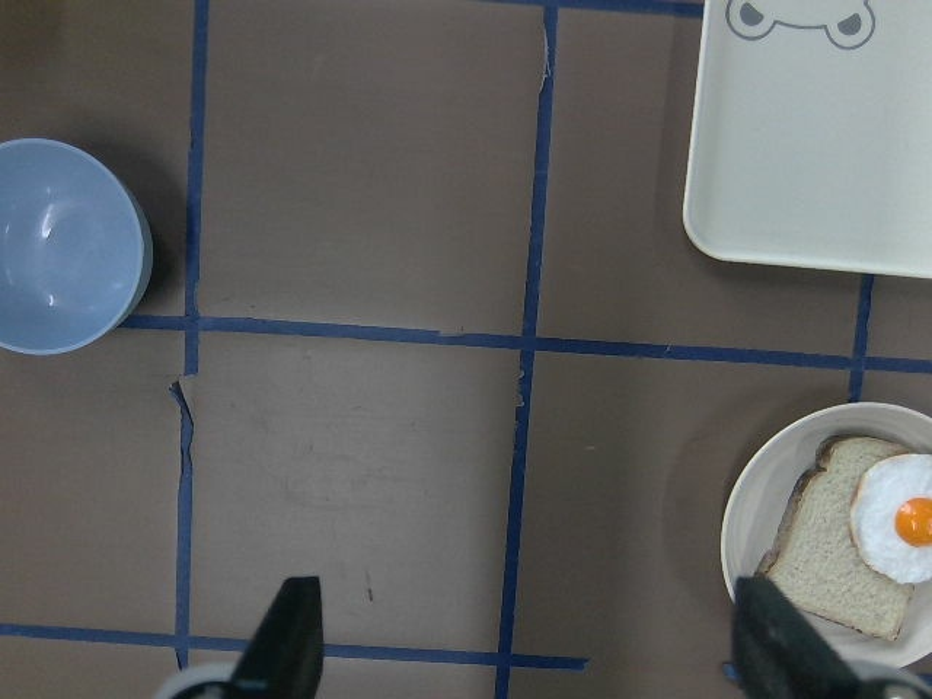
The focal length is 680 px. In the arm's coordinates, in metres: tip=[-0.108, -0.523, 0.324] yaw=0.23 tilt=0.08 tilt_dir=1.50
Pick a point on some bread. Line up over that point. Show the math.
Bread: pixel (813, 561)
Going straight down, the gripper lands at: (481, 413)
Offset right in the image ≈ 0.234 m
Offset up in the image ≈ -0.109 m
Image right, in the arm's axes = (cos(yaw), sin(yaw)) = (cos(0.23), sin(0.23)) = (0.974, 0.228)
Image up, in the arm's axes = (-sin(yaw), cos(yaw)) = (-0.228, 0.974)
Move = offset right · image right + offset up · image up = 0.234 · (0.974, 0.228) + (-0.109) · (-0.228, 0.974) = (0.253, -0.053) m
Target = tip + move = (-0.108, -0.523) + (0.253, -0.053) = (0.145, -0.576) m
Distance to move = √(0.253² + (-0.053)²) = 0.258 m
Lined up before the move (within 0.02 m)? 0.258 ≥ 0.02, so no
